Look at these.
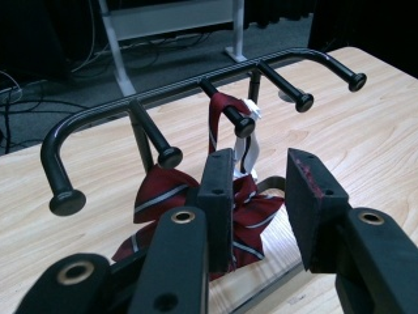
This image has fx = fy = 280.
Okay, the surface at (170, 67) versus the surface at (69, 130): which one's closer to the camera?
surface at (69, 130)
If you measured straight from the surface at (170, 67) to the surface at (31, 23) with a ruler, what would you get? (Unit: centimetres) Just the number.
72
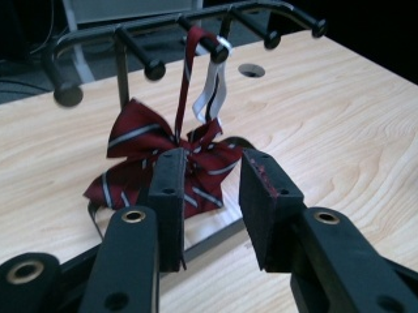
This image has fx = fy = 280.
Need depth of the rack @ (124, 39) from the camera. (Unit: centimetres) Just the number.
17
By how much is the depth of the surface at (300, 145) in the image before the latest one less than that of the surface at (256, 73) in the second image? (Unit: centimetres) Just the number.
12
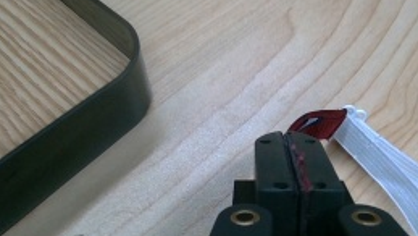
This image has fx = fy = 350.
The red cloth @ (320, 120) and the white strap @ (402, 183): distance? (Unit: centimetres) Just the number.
3
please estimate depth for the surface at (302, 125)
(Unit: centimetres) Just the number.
12
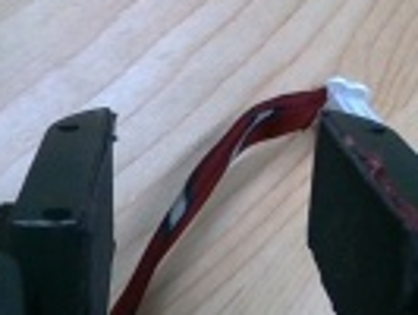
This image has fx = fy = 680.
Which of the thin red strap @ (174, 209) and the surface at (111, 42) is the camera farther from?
surface at (111, 42)
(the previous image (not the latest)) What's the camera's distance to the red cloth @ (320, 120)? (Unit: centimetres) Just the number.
12
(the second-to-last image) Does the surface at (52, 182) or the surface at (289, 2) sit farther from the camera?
surface at (289, 2)
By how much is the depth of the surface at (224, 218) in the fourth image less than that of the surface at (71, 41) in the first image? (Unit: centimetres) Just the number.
153
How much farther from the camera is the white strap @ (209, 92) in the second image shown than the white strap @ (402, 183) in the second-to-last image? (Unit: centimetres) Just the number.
12
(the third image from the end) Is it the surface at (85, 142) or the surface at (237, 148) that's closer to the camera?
surface at (237, 148)
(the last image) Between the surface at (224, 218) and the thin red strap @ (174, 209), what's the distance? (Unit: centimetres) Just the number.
2
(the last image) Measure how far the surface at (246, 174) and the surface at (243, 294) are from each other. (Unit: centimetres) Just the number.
3
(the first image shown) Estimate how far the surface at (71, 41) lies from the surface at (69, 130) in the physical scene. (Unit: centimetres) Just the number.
182
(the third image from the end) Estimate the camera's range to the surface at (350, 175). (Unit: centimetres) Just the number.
37
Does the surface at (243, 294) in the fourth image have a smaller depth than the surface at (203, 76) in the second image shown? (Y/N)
Y
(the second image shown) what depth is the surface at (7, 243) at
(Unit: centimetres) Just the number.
26
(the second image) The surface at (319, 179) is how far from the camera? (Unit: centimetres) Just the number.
36
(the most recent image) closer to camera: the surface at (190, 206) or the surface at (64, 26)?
surface at (190, 206)
